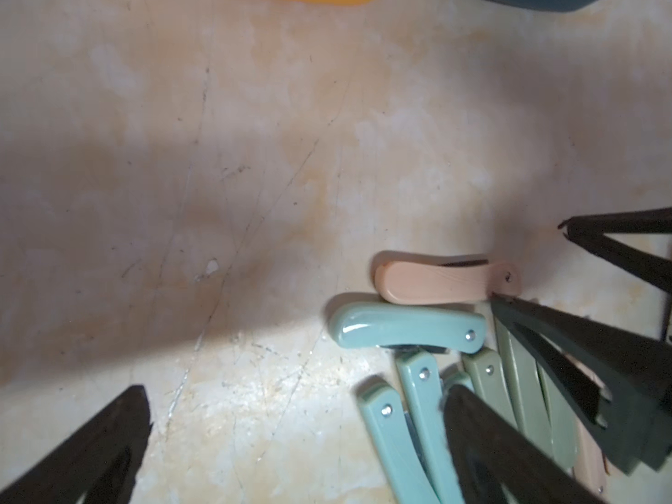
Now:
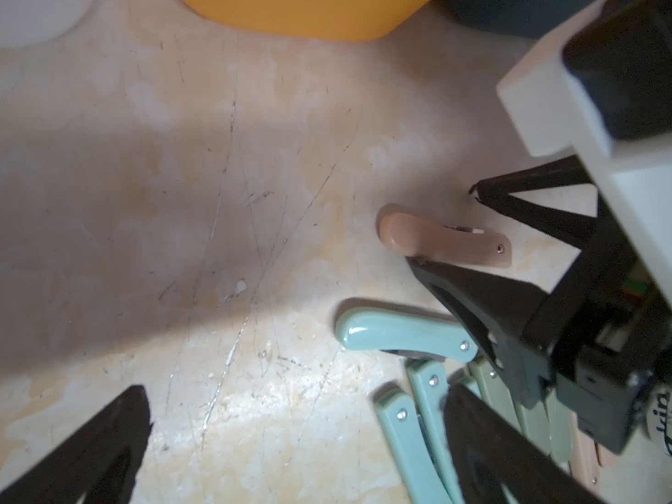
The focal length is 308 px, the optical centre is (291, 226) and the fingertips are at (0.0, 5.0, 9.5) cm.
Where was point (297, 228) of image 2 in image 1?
[275, 206]
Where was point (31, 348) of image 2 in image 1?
out of view
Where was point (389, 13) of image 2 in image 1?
out of view
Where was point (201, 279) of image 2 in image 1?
[168, 257]
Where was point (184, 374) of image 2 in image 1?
[148, 358]
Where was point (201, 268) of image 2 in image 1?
[169, 246]
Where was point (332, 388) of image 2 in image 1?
[311, 380]
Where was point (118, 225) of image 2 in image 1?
[78, 196]
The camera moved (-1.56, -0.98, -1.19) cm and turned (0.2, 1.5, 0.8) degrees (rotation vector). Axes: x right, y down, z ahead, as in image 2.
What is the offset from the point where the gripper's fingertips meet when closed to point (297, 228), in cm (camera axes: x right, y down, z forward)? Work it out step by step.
Match in image 1: (275, 206)
Lens distortion: small
With the camera's turn undone = (275, 206) rotated by (-0.2, -1.5, -0.8) degrees = (267, 207)
Parallax in x = 267 − 297 = -30 px
Pixels from centre = 267 − 291 = -24 px
Depth = (focal length × move right − pixels from centre × move ahead) / parallax = (308 × (-1.56) − (-24) × (-1.19)) / (-30) = (-480.48 − 28.56) / (-30) = -509.04 / (-30) = 17.0 cm
Right of the camera = (x − centre x) × depth / focal length = (297 − 291) × 17.0 / 308 = 0.3 cm
Down from the camera = (y − centre y) × depth / focal length = (228 − 226) × 17.0 / 308 = 0.1 cm
Offset = (right, down, depth) − fingertips = (0.3, 0.1, 17.0) − (0.0, 5.0, 9.5) = (0.3, -4.9, 7.5) cm
If I closed now, would that point be between the fingertips? no
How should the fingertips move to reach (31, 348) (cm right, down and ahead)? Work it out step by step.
Match in image 1: out of view, so can't triangulate
Estimated depth ≈ 13.1 cm
Right of the camera ≈ -11.1 cm
Down from the camera ≈ 4.9 cm
Offset = (right, down, depth) − fingertips = (-11.1, 4.9, 13.1) − (0.0, 5.0, 9.5) = (-11.1, -0.1, 3.6) cm
If I closed now, would that point be between the fingertips? no
